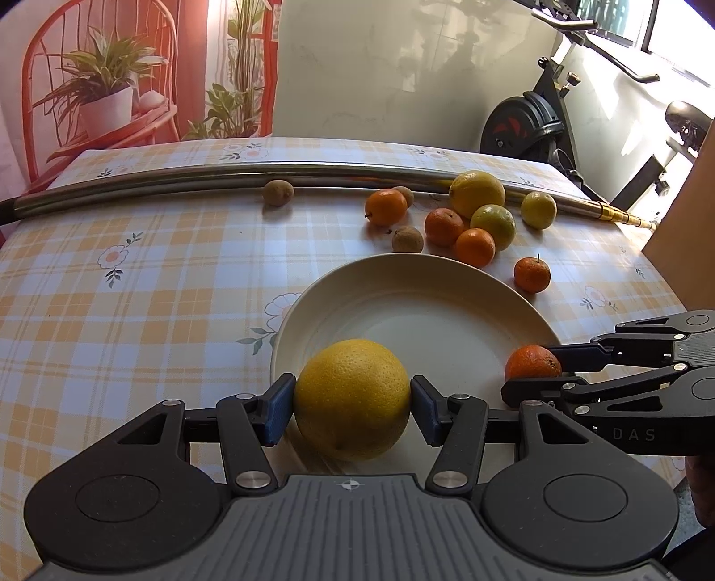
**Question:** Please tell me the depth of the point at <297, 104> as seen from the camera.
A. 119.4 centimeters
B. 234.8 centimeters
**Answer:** A

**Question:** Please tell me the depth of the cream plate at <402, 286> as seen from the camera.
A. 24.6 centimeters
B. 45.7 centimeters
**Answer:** A

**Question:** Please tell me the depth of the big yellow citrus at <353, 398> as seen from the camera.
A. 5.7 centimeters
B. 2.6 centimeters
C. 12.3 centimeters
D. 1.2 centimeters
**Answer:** C

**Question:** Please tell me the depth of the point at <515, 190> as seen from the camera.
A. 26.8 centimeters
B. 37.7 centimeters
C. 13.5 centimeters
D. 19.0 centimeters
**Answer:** B

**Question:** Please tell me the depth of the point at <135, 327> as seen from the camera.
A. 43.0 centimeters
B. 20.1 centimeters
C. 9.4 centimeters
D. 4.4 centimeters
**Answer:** B

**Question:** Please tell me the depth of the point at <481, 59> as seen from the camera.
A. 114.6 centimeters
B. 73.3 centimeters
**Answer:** A

